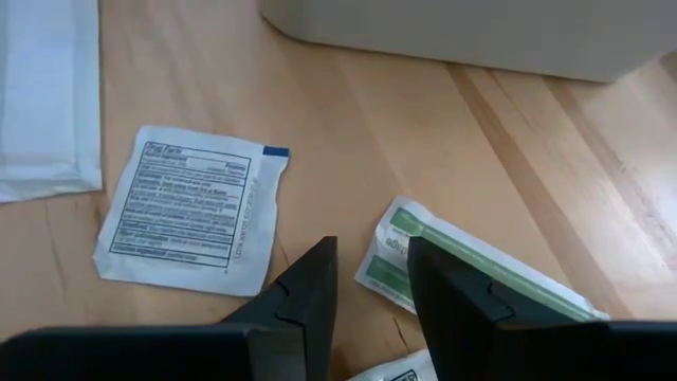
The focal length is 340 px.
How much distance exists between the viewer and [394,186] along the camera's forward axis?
115 mm

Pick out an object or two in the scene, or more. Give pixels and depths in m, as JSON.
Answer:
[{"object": "green strip", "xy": [488, 261], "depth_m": 0.114}, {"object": "larger white packet", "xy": [48, 95], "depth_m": 0.100}]

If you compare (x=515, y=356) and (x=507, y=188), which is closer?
(x=515, y=356)

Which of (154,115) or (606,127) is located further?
(606,127)

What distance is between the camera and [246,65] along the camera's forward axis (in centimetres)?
11.7

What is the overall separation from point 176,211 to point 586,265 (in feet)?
0.460

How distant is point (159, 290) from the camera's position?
91 mm

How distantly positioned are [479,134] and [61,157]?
0.137 meters

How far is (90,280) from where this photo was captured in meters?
0.088

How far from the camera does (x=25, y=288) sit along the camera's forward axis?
85 mm

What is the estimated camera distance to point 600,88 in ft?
0.497

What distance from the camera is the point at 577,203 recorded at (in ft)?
0.426

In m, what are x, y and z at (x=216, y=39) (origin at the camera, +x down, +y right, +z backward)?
(-0.052, -0.045, -0.118)

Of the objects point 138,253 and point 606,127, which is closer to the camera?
point 138,253

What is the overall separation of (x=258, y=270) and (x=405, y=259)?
45mm

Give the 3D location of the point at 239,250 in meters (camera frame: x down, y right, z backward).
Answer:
(0.017, -0.031, -0.099)

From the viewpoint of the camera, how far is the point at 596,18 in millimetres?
115

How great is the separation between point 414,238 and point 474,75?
7.7 cm
